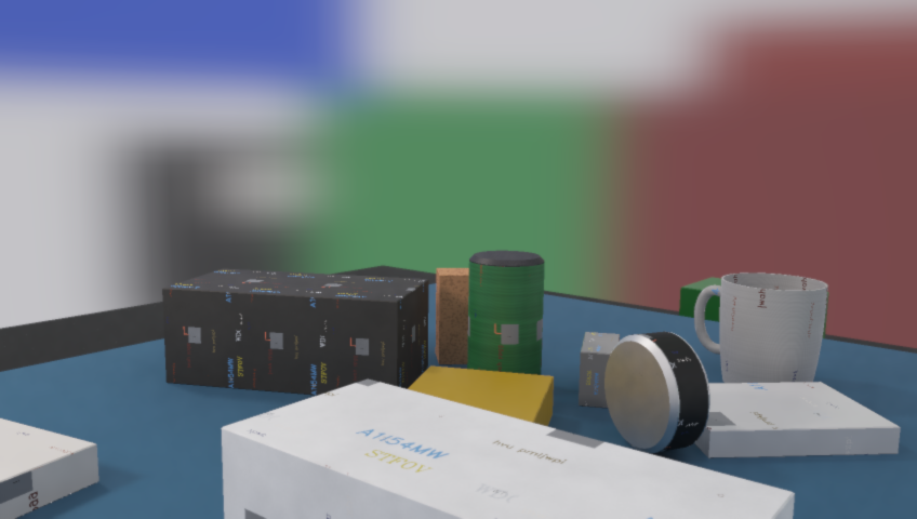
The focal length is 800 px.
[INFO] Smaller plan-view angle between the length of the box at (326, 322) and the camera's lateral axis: 12 degrees
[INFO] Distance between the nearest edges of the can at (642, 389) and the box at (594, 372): 3.8 centimeters
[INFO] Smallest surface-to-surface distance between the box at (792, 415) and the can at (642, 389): 0.7 centimeters
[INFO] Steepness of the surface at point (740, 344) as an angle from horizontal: 86 degrees
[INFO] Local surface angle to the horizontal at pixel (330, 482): 90 degrees
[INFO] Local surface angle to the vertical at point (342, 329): 0 degrees
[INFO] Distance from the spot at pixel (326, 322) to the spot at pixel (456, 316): 15.2 centimeters
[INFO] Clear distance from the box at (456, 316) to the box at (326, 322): 1.2 centimeters
